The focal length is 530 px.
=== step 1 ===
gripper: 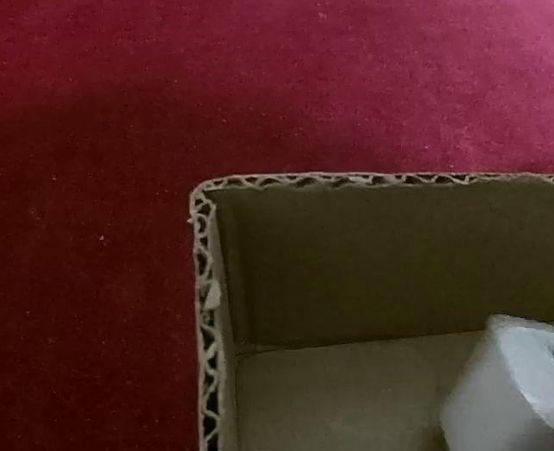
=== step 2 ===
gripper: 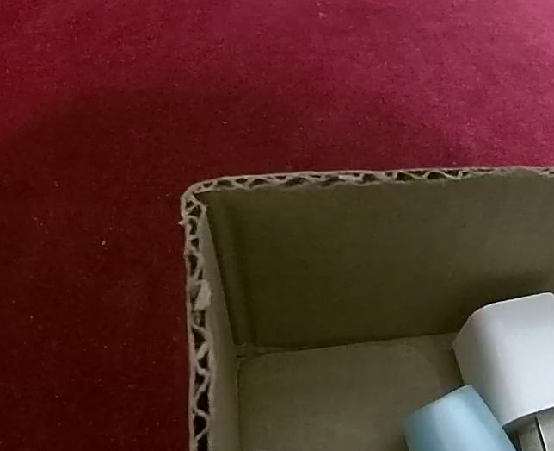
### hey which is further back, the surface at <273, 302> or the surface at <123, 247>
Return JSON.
{"value": "surface at <123, 247>"}

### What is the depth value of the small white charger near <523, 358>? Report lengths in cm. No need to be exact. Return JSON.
{"value_cm": 12}

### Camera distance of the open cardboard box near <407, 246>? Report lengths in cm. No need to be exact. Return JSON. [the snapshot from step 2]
{"value_cm": 11}

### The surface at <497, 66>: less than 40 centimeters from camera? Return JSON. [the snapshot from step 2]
{"value": true}

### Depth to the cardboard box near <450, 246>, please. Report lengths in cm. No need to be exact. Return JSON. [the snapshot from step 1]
{"value_cm": 11}

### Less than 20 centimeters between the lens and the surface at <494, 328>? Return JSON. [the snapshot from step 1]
{"value": true}

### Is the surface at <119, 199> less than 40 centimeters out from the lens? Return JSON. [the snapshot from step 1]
{"value": true}

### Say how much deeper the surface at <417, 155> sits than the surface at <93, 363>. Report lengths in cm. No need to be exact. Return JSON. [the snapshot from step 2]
{"value_cm": 5}

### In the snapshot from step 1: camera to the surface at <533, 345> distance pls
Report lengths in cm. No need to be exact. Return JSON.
{"value_cm": 12}

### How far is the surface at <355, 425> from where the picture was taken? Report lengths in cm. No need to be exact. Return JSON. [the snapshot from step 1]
{"value_cm": 13}

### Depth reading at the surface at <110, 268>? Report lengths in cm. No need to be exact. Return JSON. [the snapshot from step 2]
{"value_cm": 16}

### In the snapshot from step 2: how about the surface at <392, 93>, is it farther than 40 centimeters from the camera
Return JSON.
{"value": false}

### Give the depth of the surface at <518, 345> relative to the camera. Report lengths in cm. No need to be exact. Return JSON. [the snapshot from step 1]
{"value_cm": 12}

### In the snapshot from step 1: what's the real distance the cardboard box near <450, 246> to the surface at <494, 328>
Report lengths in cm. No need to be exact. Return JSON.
{"value_cm": 3}

